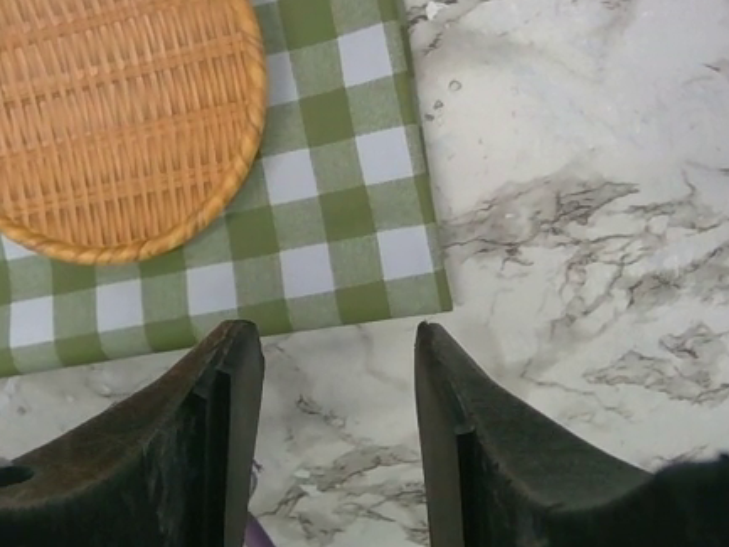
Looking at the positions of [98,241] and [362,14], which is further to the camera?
[98,241]

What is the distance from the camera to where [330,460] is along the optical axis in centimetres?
40.7

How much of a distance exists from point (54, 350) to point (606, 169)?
0.295 m

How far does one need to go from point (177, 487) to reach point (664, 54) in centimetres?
32.6

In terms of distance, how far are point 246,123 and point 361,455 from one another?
189 millimetres

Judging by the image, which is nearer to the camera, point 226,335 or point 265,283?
point 226,335

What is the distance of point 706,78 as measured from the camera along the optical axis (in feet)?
1.111

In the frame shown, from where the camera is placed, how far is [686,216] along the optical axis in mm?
355

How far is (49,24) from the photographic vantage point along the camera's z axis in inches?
13.69

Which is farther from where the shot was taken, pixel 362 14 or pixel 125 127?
pixel 125 127

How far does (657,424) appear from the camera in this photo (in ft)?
1.257

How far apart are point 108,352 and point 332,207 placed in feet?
0.456

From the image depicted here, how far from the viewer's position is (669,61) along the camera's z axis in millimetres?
338

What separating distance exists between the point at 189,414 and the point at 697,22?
0.325 meters

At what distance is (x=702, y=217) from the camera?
35.4cm

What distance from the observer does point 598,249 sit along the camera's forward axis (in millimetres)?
364

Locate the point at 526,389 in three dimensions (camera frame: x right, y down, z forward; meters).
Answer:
(0.085, 0.061, 0.385)

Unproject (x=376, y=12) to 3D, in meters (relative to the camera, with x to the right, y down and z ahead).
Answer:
(0.005, -0.120, 0.330)

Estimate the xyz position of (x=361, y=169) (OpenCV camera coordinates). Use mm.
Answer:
(-2, -51, 354)

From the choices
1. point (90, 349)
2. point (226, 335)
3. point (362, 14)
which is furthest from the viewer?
point (90, 349)

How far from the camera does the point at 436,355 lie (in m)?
0.122

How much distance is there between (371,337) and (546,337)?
0.090 metres

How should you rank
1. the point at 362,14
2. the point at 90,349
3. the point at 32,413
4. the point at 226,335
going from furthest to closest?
1. the point at 32,413
2. the point at 90,349
3. the point at 362,14
4. the point at 226,335
